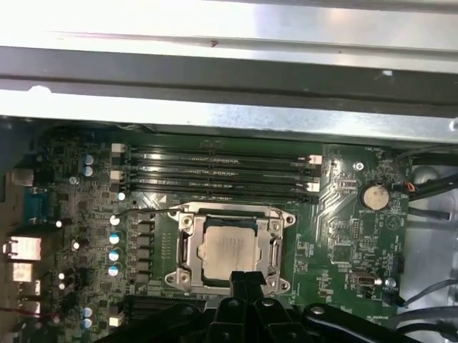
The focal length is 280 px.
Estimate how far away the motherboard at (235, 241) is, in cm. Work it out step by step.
Actual size ≈ 30.5 cm
Edge pixels: (15, 232), (402, 249)
Size in pixels = √((402 − 15)² + (249 − 232)²) = 387 px
Depth = focal length × actual size / size in pixels = 280 × 30.5 / 387 = 22.1 cm
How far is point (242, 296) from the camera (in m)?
0.13
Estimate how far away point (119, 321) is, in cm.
22.0
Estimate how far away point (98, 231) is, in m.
0.23
